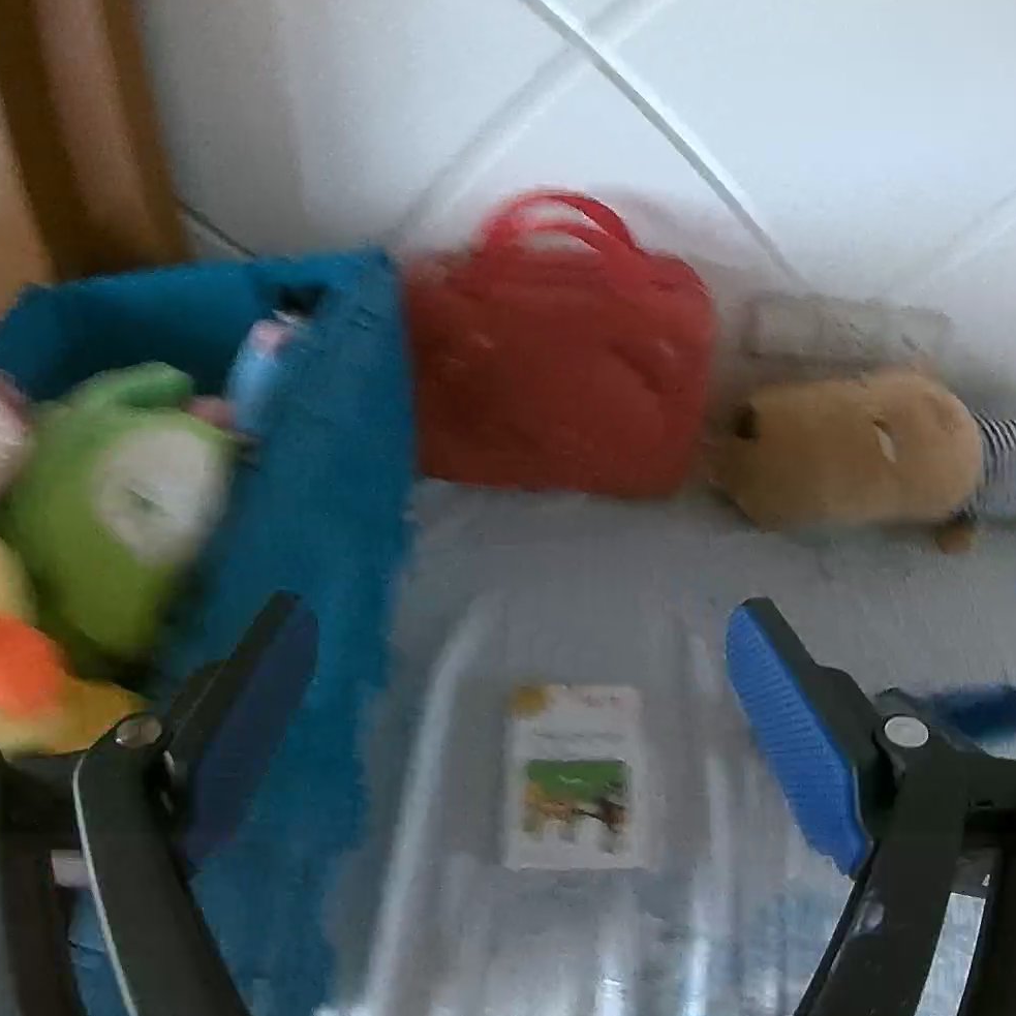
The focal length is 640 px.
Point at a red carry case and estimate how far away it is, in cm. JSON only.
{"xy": [560, 346], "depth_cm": 51.0}
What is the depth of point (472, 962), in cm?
33.5
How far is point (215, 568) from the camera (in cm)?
24.0
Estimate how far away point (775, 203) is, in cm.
54.6
